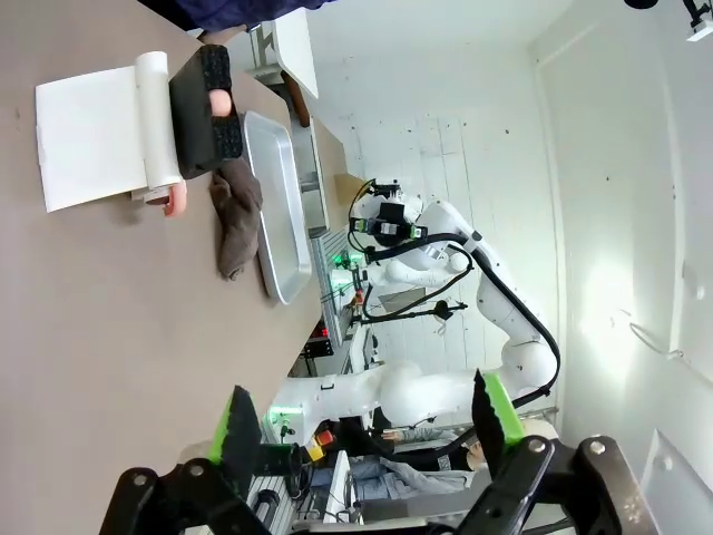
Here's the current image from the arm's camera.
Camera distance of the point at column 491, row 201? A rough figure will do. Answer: 367 centimeters
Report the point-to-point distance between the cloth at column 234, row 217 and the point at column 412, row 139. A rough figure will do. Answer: 343 centimeters
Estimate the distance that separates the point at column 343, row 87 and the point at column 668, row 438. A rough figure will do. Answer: 403 centimeters
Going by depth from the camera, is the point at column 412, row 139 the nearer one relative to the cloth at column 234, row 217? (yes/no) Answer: no
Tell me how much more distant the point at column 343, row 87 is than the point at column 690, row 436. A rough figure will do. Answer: 186 centimeters
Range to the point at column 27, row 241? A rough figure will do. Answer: 21 centimeters
